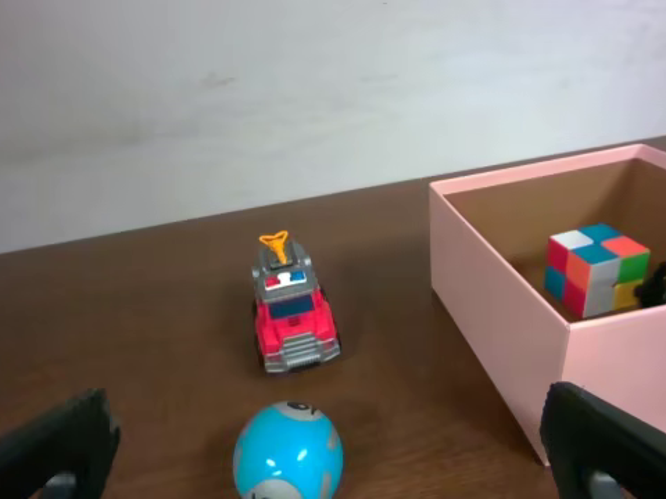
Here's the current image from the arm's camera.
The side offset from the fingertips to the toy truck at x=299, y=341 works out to 2.4 cm left.
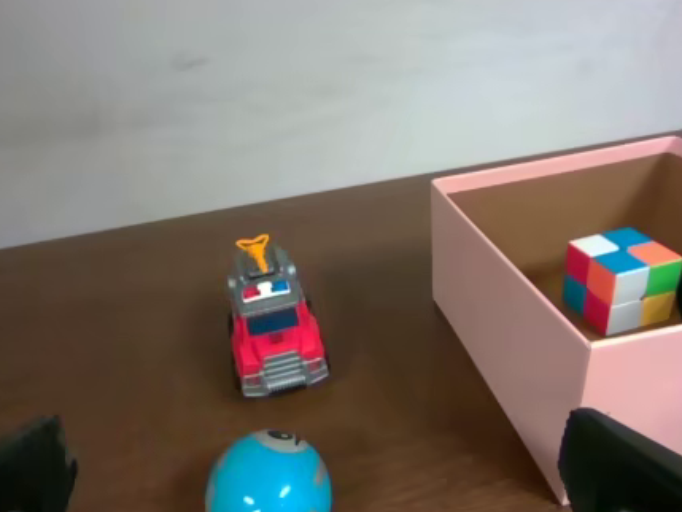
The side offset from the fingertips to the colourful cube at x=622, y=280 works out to 19.4 cm right.
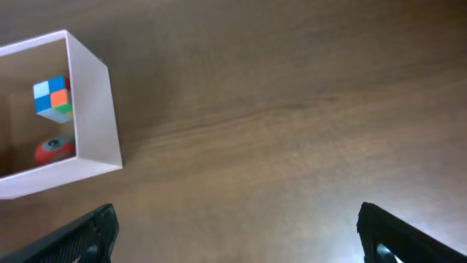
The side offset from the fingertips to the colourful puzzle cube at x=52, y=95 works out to 27.4 cm left.
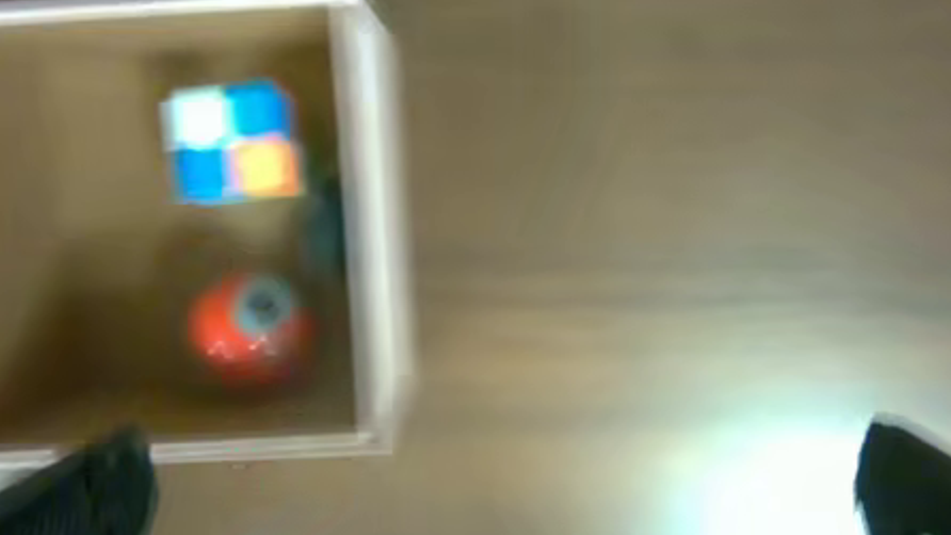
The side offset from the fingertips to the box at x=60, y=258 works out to 23.8 cm left.
